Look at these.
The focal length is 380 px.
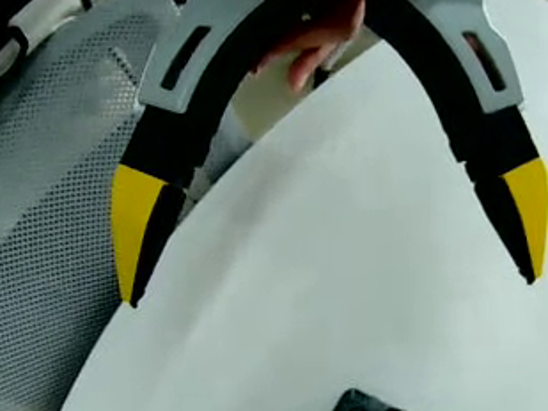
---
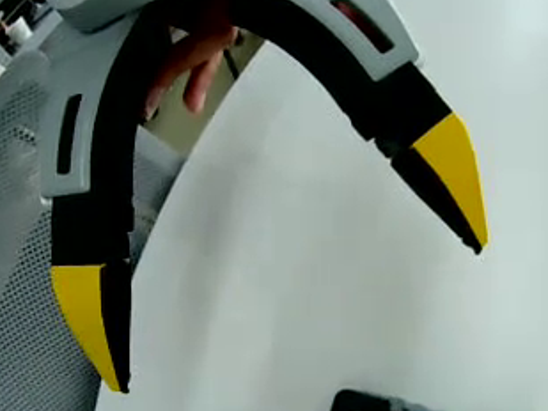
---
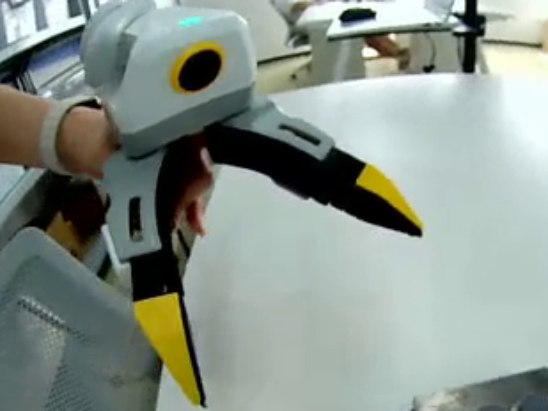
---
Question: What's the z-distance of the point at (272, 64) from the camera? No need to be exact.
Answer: 4.81 m

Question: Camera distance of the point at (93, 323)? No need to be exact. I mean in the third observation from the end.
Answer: 0.27 m

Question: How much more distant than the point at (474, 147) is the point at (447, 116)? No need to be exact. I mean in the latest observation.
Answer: 0.09 m

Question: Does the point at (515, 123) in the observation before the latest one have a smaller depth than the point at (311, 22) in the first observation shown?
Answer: nope

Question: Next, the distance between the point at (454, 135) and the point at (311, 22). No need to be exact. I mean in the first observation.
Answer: 0.08 m

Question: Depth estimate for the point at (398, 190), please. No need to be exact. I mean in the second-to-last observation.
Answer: 0.22 m

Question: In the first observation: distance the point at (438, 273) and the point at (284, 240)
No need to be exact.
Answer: 0.10 m

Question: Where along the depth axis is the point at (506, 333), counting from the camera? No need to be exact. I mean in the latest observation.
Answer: 0.22 m

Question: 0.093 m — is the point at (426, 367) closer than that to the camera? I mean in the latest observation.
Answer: nope

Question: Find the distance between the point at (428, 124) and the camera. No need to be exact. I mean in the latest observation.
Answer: 0.51 m

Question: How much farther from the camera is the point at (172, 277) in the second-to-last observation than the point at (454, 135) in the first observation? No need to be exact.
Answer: 0.10 m

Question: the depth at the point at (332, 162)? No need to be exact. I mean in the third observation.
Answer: 0.20 m

